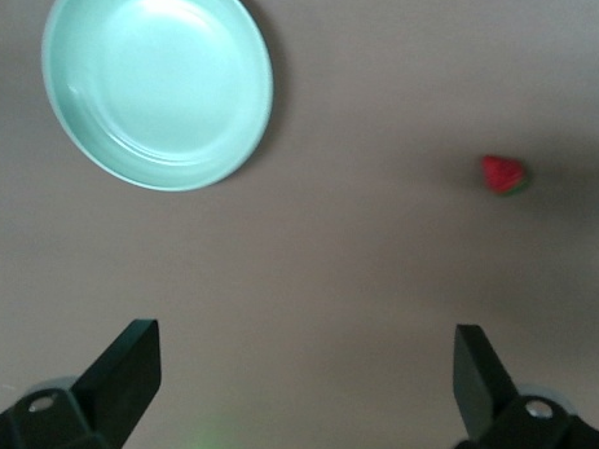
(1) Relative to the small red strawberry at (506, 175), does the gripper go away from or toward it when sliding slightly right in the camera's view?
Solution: toward
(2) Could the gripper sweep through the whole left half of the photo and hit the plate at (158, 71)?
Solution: yes
